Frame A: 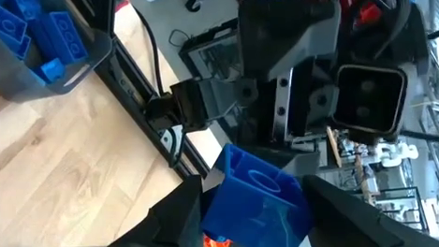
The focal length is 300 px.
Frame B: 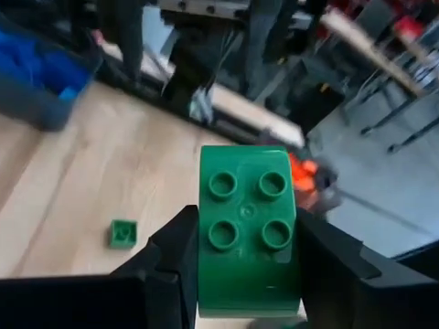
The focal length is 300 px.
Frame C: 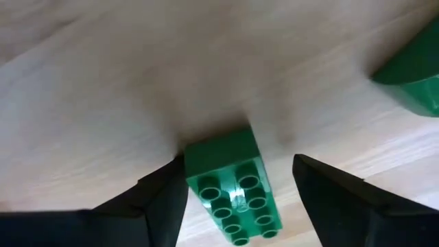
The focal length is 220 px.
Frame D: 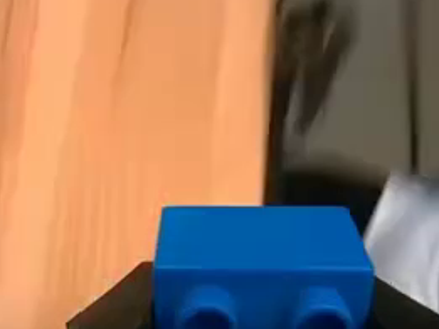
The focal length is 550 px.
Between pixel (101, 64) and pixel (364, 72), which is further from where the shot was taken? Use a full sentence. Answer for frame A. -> Of pixel (364, 72) and pixel (101, 64), the more distant from the viewpoint is pixel (101, 64).
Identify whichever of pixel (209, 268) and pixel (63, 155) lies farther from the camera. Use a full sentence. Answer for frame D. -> Given pixel (209, 268) and pixel (63, 155), the farther one from the lens is pixel (63, 155).
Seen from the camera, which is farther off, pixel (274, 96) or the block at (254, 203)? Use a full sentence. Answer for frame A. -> Of pixel (274, 96) and the block at (254, 203), the one with the larger depth is pixel (274, 96).
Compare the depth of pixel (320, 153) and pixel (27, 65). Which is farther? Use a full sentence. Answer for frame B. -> Of the pair pixel (320, 153) and pixel (27, 65), the one farther out is pixel (320, 153).
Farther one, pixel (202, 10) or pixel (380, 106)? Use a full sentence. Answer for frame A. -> From the camera's viewpoint, the farther of pixel (202, 10) and pixel (380, 106) is pixel (202, 10).
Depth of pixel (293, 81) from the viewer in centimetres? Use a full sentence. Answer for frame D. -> Pixel (293, 81) sits 37.3 centimeters from the camera.
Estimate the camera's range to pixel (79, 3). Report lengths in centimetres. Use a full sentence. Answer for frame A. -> The range from the camera to pixel (79, 3) is 47.5 centimeters.
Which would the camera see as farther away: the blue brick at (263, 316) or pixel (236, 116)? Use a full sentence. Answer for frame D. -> Ranking the blue brick at (263, 316) and pixel (236, 116) by depth, the farther comes out as pixel (236, 116).
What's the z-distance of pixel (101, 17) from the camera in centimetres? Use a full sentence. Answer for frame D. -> From where the picture was taken, pixel (101, 17) is about 29.5 centimeters away.
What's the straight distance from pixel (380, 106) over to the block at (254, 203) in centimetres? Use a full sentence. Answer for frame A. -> The segment joining pixel (380, 106) and the block at (254, 203) has a length of 16.4 centimeters.
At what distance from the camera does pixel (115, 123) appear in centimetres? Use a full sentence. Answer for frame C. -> From the lens, pixel (115, 123) is about 8.7 centimeters away.
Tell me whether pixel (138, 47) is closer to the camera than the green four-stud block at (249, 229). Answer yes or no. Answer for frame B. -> no
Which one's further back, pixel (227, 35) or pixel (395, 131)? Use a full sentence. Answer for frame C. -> Between pixel (395, 131) and pixel (227, 35), the one that lies farther from the camera is pixel (395, 131).
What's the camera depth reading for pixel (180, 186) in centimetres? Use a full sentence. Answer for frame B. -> Pixel (180, 186) is at a depth of 51.4 centimeters.
